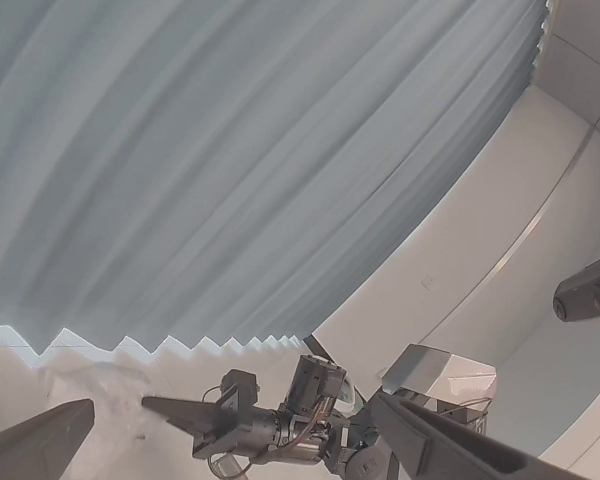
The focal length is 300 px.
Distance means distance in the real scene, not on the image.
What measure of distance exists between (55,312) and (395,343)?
2.124 meters

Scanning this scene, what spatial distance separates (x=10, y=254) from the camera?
0.381m

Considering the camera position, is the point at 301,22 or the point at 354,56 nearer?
the point at 301,22

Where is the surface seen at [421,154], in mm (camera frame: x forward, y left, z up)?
(1254, -524, 358)

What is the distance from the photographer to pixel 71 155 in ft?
1.309

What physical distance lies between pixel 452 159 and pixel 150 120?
5.670ft

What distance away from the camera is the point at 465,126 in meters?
1.505

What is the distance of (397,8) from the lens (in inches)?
24.03

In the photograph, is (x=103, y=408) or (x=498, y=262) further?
(x=498, y=262)

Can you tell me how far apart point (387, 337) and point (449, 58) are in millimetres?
1810

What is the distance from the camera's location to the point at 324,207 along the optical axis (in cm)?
101.3

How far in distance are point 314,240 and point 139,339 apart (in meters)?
0.711

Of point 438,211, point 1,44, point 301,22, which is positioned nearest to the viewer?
point 1,44

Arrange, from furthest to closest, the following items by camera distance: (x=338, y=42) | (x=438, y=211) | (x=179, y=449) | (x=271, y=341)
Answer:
(x=438, y=211) → (x=271, y=341) → (x=179, y=449) → (x=338, y=42)

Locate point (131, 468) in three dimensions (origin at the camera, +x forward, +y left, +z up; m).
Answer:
(0.541, 0.388, -0.575)

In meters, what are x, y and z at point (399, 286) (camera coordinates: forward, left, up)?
(2.191, -0.736, -0.328)

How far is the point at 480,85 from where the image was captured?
1.247 m

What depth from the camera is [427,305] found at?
2.121 metres

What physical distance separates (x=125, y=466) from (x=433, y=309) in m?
2.089

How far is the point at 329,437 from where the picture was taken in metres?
0.298

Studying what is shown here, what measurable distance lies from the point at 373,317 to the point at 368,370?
402 mm

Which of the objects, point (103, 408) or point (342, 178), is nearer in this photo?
point (103, 408)

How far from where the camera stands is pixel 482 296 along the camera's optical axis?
2027 mm
